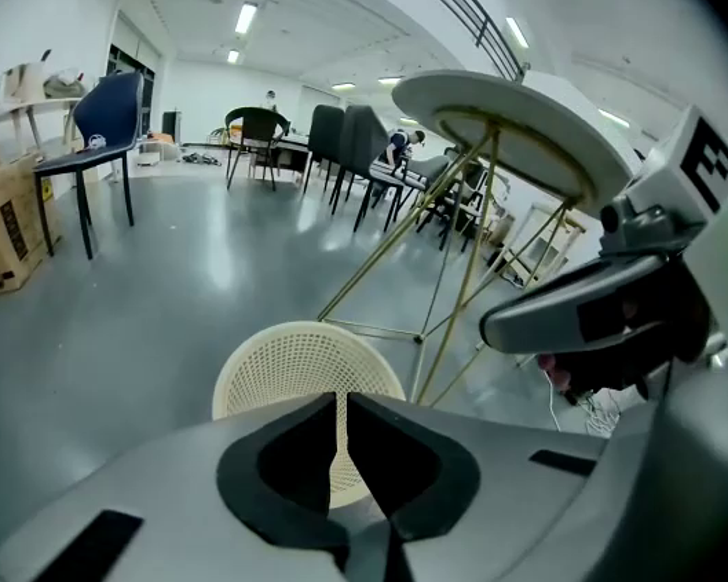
Is the surface at [375, 215] out past 60 in from the camera? yes
Depth estimate for the surface at [333, 339], please. In inches, please. 15.8 in
I'd like the distance from the camera to the surface at [191, 205]. In inches, please. 44.8 in
I'd like the distance from the camera to the surface at [399, 288]. In inches, please. 48.1 in
How far would I have to move to get from the surface at [191, 205] to the surface at [304, 381] in a straight line, in inches? 60.7 in
Where along the depth axis is the surface at [304, 381], counting from the camera, in inches? 17.0 in
Distance of the surface at [406, 259] from the lens, in inches? 62.6 in
For the log: distance between the surface at [406, 259] and the surface at [375, 215], in inches? 35.6 in
